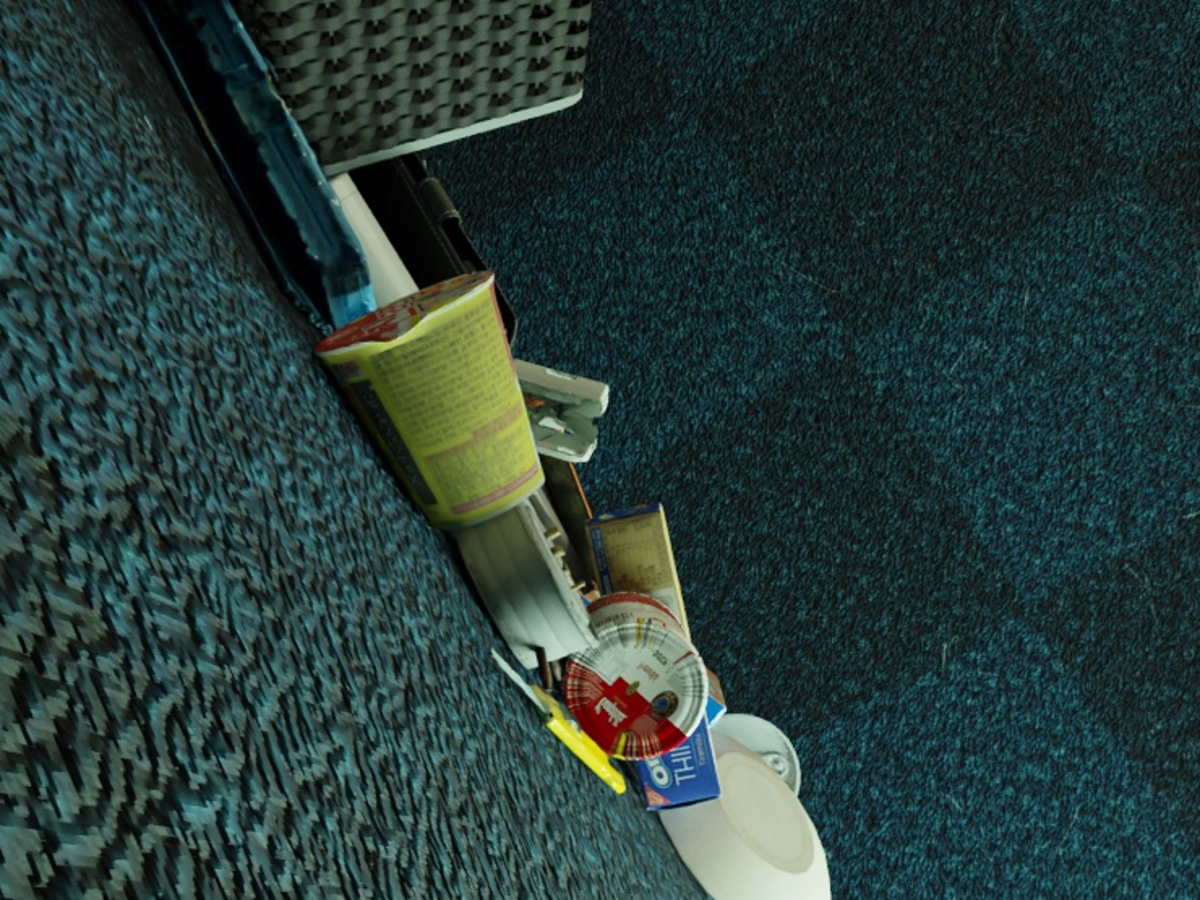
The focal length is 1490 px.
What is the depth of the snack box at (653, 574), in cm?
103.6
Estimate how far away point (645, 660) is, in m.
1.14
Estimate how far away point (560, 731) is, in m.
0.79
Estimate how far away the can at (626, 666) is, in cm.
94.7
